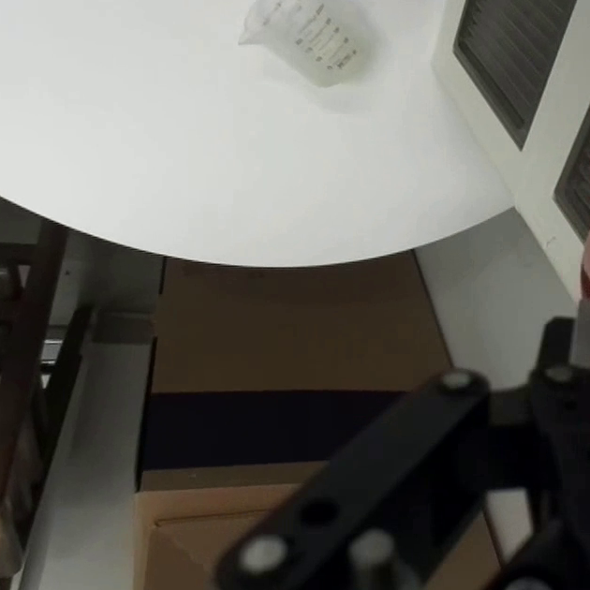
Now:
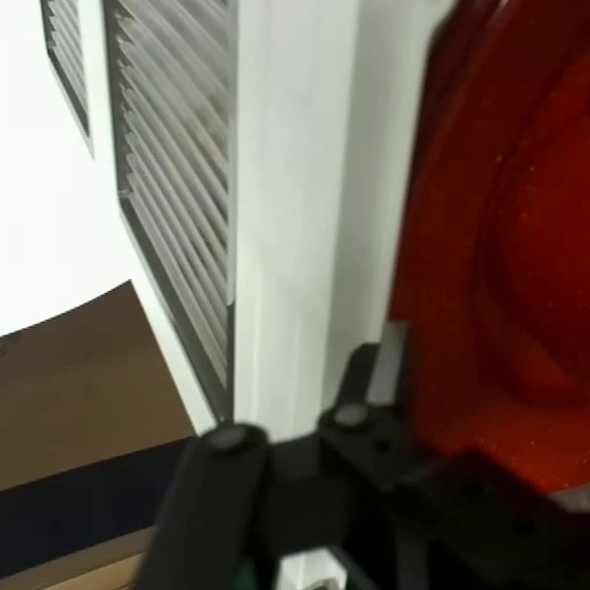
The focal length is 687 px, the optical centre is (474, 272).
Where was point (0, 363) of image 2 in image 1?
[262, 283]
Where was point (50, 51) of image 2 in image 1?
[461, 44]
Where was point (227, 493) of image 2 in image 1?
on the gripper
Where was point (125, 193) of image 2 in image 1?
[571, 185]
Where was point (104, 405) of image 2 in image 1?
[336, 342]
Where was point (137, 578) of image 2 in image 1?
on the gripper
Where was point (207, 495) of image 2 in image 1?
on the gripper
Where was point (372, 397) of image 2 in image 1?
on the gripper
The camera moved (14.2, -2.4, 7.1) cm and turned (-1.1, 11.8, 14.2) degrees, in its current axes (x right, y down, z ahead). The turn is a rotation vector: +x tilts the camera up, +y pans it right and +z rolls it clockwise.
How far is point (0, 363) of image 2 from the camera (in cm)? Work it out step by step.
Same point in image 1: (262, 283)
Lens distortion: small
Corrected for the turn = (262, 283) rotated by (1.1, -11.8, -14.2) degrees = (105, 345)
Shift in x = 105 - 0 = 105 px
Pixels from centre = 105 - 474 = -369 px
Depth = (focal length * move right - pixels from centre * move ahead) / shift = (687 * 14.2 - (-369) * 7.1) / 105 = (9755.4 - (-2619.9)) / 105 = 12375.3 / 105 = 117.9 cm
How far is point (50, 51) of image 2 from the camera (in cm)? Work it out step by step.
Same point in image 1: (461, 44)
Lens distortion: small
Corrected for the turn = (461, 44) rotated by (1.1, -11.8, -14.2) degrees = (257, 50)
Shift in x = 257 - 50 = 207 px
Pixels from centre = 257 - 474 = -217 px
Depth = (focal length * move right - pixels from centre * move ahead) / shift = (687 * 14.2 - (-217) * 7.1) / 207 = (9755.4 - (-1540.7)) / 207 = 11296.1 / 207 = 54.6 cm
